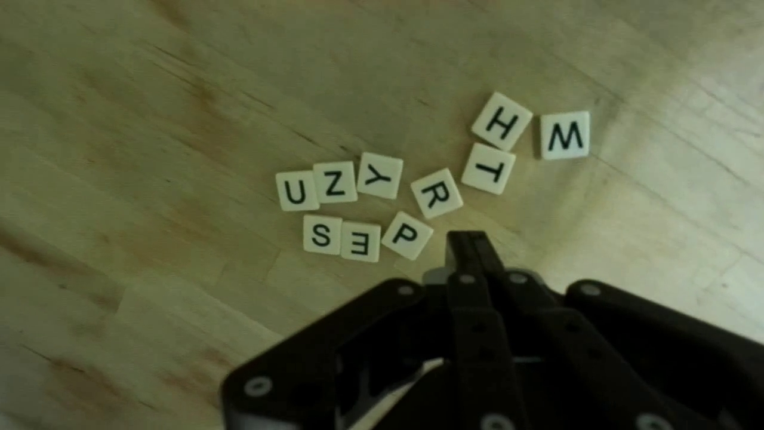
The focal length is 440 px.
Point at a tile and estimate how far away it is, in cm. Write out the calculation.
Location: (502, 121)
Endpoints: (489, 142), (515, 102)
Size in the image = sqrt((515 - 489)**2 + (142 - 102)**2) = 48 px
Physical size ~ 1.9 cm
Depth = focal length * physical size / size in the image = 440 * 1.9 / 48 = 17.4 cm
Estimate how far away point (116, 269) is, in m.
0.24
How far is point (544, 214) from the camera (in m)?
0.20
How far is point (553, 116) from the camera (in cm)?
17.9
